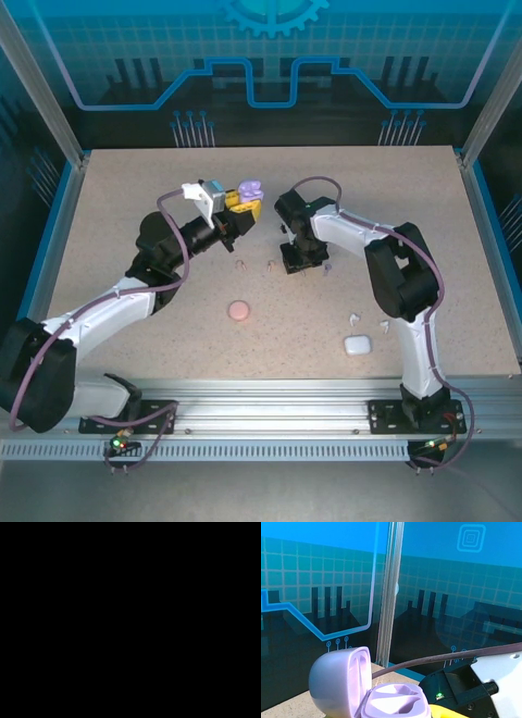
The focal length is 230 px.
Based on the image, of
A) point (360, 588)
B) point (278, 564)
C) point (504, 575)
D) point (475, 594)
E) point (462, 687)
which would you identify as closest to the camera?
point (462, 687)

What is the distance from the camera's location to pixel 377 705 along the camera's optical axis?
0.228ft

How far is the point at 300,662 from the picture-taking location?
2.012ft

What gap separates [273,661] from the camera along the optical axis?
0.55 meters

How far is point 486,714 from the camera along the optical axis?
165 mm

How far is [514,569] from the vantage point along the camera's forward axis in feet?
2.05

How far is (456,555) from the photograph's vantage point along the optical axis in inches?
27.95

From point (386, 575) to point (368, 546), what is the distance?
131mm

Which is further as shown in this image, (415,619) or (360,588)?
(415,619)

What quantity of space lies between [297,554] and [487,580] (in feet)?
1.71

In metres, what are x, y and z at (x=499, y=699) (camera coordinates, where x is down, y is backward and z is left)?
(0.059, -0.164, -0.081)

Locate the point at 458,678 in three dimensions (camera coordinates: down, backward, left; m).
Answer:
(0.054, -0.206, -0.062)

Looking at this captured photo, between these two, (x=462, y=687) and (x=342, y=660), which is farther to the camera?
(x=462, y=687)

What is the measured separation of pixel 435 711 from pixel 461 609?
680mm

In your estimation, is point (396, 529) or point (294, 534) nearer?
point (294, 534)

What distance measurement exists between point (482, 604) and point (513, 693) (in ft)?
1.84

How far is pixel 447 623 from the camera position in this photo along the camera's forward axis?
0.76 meters

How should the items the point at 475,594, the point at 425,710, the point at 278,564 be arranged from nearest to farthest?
1. the point at 425,710
2. the point at 278,564
3. the point at 475,594

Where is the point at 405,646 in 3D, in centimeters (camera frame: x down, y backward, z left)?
(10.2, -86.6, -5.5)

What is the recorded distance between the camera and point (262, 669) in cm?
52.6

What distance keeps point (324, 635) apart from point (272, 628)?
0.16m

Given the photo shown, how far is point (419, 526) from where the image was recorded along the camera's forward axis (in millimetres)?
765

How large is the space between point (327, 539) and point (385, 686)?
59.5 cm
